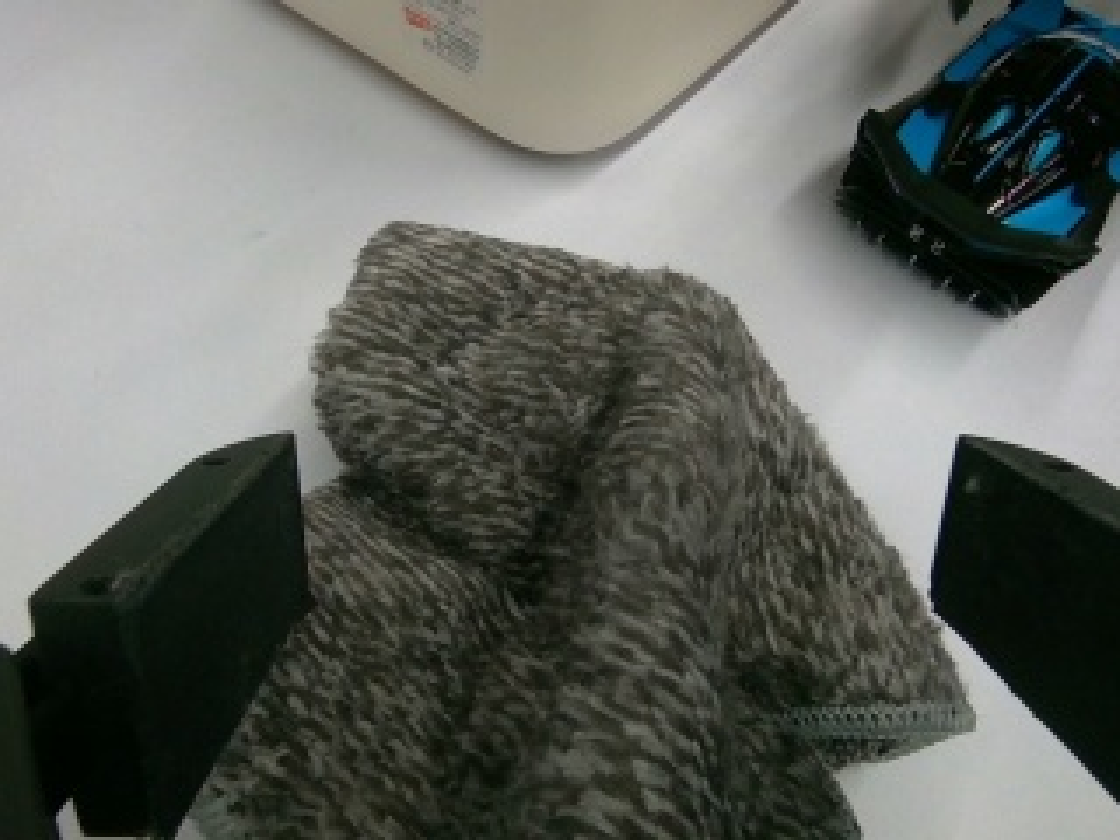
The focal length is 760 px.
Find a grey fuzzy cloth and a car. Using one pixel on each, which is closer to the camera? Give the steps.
Grey fuzzy cloth: at (617, 638), depth ≈ 8.8 cm
Car: at (992, 166), depth ≈ 20.5 cm
Comparison: 8.8 < 20.5
Closer to the camera: grey fuzzy cloth
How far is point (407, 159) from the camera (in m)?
0.23
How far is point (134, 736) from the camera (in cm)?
6.2
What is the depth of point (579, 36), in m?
0.19
